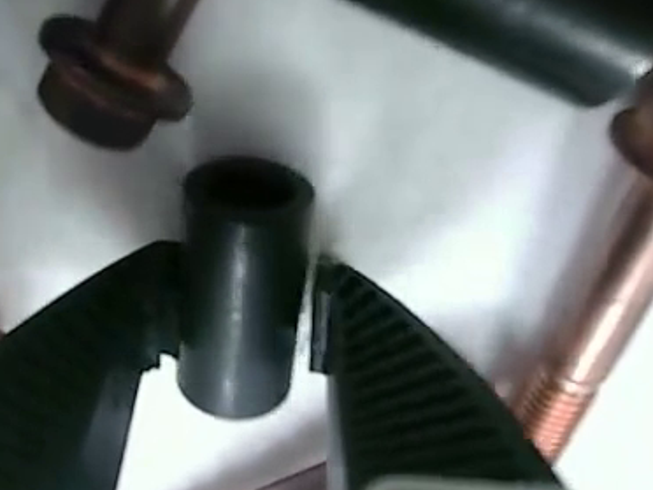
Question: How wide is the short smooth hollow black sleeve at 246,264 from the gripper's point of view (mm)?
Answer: Around 18 mm.

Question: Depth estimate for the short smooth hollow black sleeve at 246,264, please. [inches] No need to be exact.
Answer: Around 5 in.

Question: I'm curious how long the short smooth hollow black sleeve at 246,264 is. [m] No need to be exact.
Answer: Around 0.04 m.

